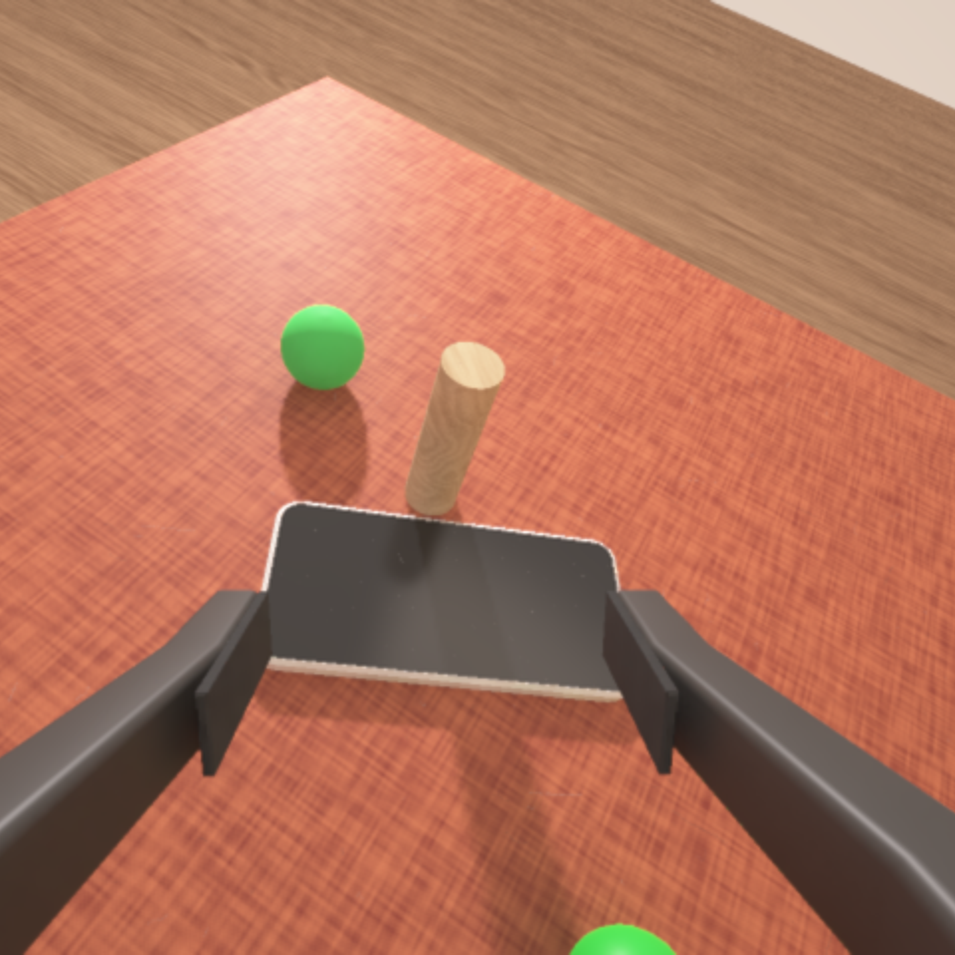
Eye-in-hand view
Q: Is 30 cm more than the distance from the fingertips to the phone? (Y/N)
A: Y
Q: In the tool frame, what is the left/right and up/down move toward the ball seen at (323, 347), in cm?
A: 5.2 left and 4.9 up
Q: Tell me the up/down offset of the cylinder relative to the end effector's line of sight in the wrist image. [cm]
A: 2.3 up
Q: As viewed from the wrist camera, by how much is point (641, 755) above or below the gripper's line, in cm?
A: 10.0 down
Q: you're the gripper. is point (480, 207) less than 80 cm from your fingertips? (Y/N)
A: Y
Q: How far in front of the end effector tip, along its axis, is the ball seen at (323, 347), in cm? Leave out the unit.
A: 18.0
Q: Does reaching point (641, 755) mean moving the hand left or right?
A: right
